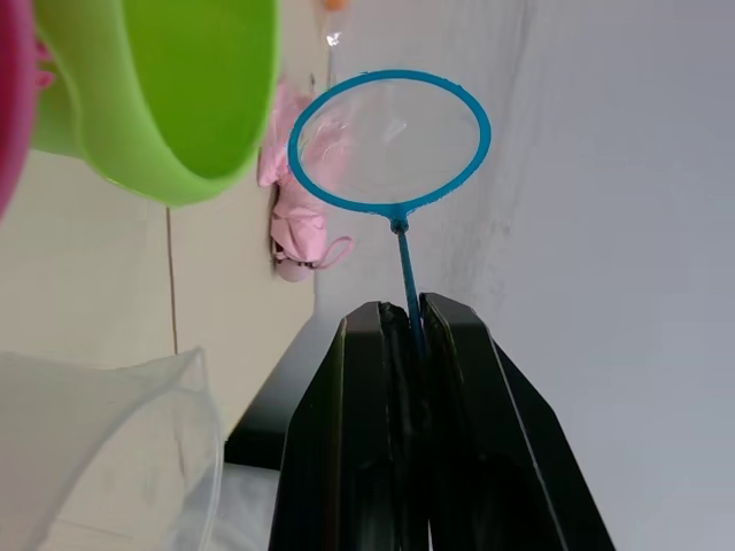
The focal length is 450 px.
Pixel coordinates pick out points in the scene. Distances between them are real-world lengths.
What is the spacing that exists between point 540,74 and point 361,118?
570mm

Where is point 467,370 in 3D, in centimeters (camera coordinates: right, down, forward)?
(1.5, 1.4, 6.5)

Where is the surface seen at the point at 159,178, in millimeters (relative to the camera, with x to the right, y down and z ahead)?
(-67, -30, 143)

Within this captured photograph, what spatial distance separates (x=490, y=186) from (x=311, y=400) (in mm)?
685

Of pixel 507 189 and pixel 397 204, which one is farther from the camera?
pixel 507 189

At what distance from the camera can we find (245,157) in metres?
0.179

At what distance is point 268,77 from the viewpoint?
189mm

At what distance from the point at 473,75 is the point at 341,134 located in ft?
1.814

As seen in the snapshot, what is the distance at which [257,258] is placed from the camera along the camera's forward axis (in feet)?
1.652

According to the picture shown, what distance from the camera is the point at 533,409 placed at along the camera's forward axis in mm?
63

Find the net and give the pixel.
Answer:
(389, 140)

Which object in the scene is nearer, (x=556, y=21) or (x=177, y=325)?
(x=177, y=325)

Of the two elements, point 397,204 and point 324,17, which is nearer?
point 397,204

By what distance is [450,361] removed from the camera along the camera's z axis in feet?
0.220

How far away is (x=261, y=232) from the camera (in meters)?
0.505

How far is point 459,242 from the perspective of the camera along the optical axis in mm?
741

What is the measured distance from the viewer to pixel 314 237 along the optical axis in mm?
548

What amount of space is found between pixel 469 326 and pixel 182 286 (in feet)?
1.065
